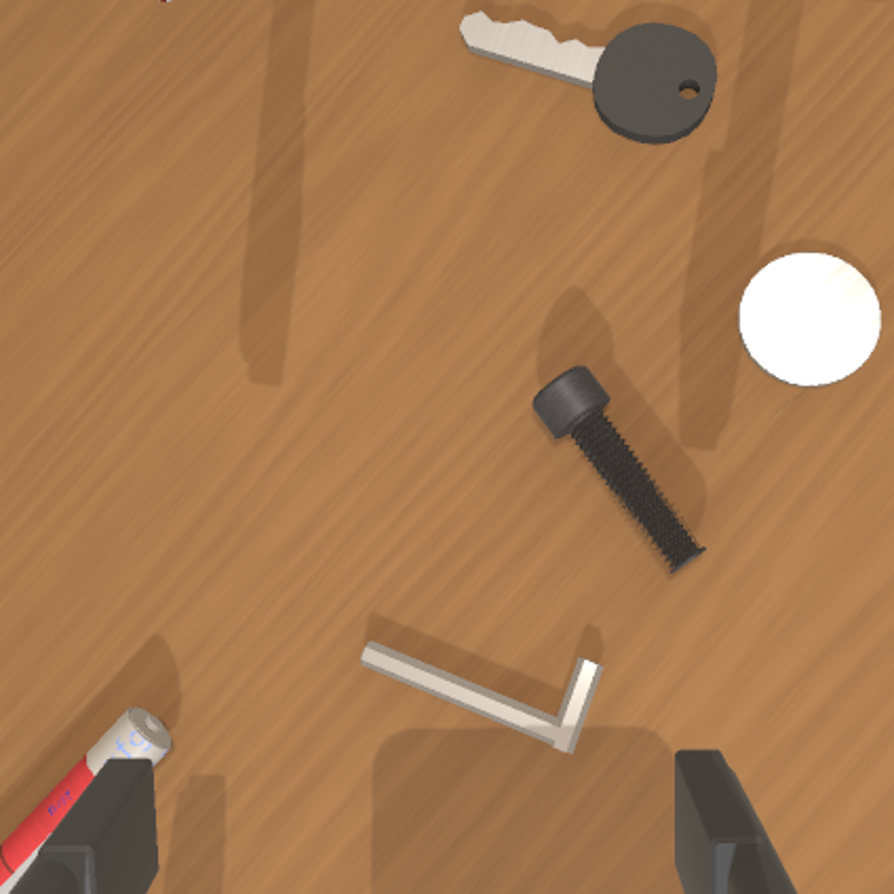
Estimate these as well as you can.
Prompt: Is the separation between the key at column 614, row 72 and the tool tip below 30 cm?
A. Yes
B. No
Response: A.

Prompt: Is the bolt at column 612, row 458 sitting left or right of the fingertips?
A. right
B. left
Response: A.

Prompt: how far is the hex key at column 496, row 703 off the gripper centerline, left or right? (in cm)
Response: 1.2 cm to the right.

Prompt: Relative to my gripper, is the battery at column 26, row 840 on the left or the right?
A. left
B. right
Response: A.

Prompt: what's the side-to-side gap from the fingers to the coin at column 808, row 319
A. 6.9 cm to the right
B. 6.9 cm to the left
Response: A.

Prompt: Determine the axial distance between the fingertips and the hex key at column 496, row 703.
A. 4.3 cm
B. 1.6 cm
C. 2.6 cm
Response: A.

